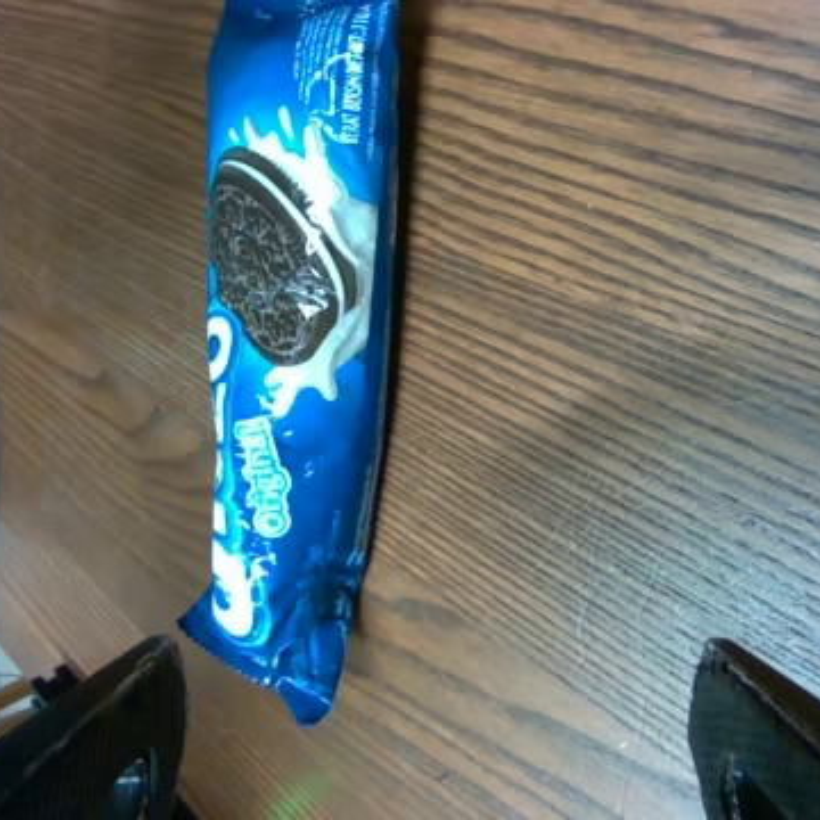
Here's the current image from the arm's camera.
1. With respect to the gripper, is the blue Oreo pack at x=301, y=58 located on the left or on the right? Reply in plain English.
I'm going with left.
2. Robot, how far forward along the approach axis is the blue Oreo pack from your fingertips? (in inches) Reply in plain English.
4 inches along the approach axis.
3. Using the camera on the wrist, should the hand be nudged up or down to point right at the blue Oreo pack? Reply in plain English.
Up in the wrist-cam view.
